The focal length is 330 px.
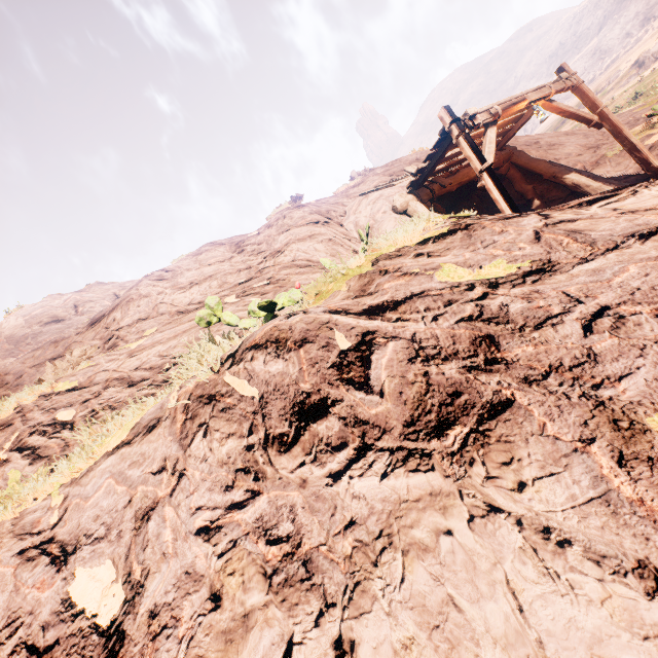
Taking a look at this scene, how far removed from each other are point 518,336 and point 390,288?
2.84 ft

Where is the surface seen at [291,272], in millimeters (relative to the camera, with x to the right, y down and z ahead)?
(-878, -1311, 7699)

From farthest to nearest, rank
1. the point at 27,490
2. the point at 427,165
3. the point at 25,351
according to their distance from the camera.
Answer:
the point at 25,351 > the point at 427,165 > the point at 27,490

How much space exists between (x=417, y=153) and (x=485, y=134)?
24.1ft

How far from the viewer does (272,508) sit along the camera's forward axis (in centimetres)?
144

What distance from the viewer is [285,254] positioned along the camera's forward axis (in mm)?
8859

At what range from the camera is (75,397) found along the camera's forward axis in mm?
5512

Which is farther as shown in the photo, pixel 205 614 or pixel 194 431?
pixel 194 431

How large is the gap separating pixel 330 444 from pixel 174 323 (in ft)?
23.0

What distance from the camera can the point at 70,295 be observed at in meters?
30.5

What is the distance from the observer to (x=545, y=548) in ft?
3.07

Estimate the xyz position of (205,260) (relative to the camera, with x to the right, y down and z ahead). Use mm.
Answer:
(-3963, -2187, 10523)

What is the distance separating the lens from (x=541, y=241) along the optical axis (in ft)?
6.66

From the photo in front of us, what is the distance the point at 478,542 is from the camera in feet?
3.37

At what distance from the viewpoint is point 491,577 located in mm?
955

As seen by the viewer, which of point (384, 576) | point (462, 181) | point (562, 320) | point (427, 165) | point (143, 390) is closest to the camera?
point (384, 576)

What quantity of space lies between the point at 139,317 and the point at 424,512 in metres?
9.79

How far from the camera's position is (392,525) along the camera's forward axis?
1193mm

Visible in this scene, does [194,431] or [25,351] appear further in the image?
[25,351]

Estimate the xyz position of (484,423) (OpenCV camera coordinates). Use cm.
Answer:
(61, 37, 129)

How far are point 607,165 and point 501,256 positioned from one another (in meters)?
12.2

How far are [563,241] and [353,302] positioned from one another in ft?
4.26

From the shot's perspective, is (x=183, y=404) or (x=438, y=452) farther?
(x=183, y=404)
